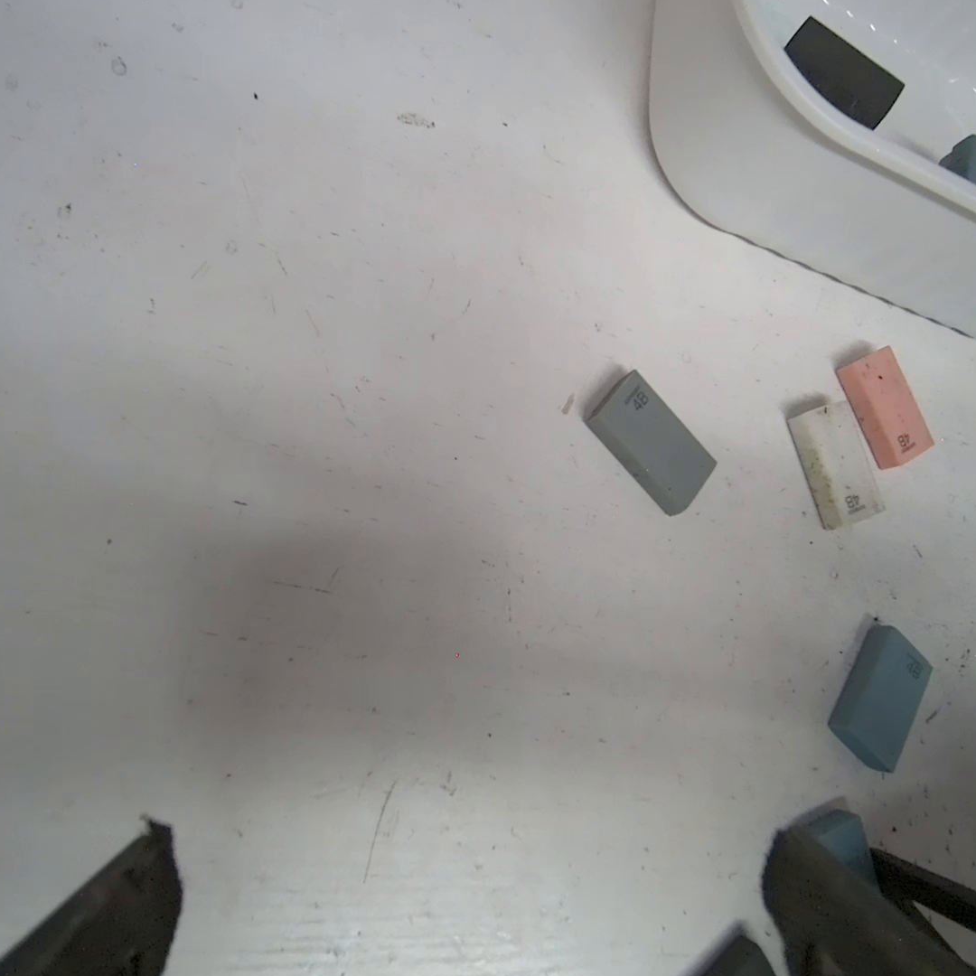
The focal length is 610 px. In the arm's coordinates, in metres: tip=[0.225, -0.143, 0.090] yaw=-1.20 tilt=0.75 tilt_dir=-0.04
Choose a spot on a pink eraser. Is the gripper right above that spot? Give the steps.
Pink eraser: pixel (874, 380)
Where the gripper would land: (362, 764)
Error right in the image: about 0.205 m
Error up in the image: about 0.130 m
Image right, in the arm's axes = (cos(yaw), sin(yaw)) = (cos(-1.20), sin(-1.20)) = (0.362, -0.932)
Image up, in the arm's axes = (-sin(yaw), cos(yaw)) = (0.932, 0.362)
Move = error right * image right + error up * image up = 0.205 * (0.362, -0.932) + 0.130 * (0.932, 0.362) = (0.195, -0.144) m
Target = tip + move = (0.225, -0.143) + (0.195, -0.144) = (0.420, -0.287) m
Length of the move = sqrt(0.195^2 + (-0.144)^2) = 0.242 m
Lined up (within 0.02 m)? 0.242 >= 0.02, so no
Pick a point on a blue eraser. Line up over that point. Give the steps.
Blue eraser: pixel (892, 673)
Where the gripper would land: (362, 764)
Error right in the image: about 0.194 m
Error up in the image: about 0.020 m
Image right, in the arm's axes = (cos(yaw), sin(yaw)) = (cos(-1.20), sin(-1.20)) = (0.362, -0.932)
Image up, in the arm's axes = (-sin(yaw), cos(yaw)) = (0.932, 0.362)
Move = error right * image right + error up * image up = 0.194 * (0.362, -0.932) + 0.020 * (0.932, 0.362) = (0.089, -0.174) m
Target = tip + move = (0.225, -0.143) + (0.089, -0.174) = (0.314, -0.317) m
Length of the move = sqrt(0.089^2 + (-0.174)^2) = 0.195 m
Lined up to begin with (within 0.02 m)? 0.195 >= 0.02, so no
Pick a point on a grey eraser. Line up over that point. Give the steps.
Grey eraser: pixel (633, 421)
Where the gripper would land: (362, 764)
Error right in the image: about 0.089 m
Error up in the image: about 0.101 m
Image right, in the arm's axes = (cos(yaw), sin(yaw)) = (cos(-1.20), sin(-1.20)) = (0.362, -0.932)
Image up, in the arm's axes = (-sin(yaw), cos(yaw)) = (0.932, 0.362)
Move = error right * image right + error up * image up = 0.089 * (0.362, -0.932) + 0.101 * (0.932, 0.362) = (0.126, -0.046) m
Target = tip + move = (0.225, -0.143) + (0.126, -0.046) = (0.351, -0.189) m
Length of the move = sqrt(0.126^2 + (-0.046)^2) = 0.134 m
Lined up to begin with (within 0.02 m)? 0.134 >= 0.02, so no
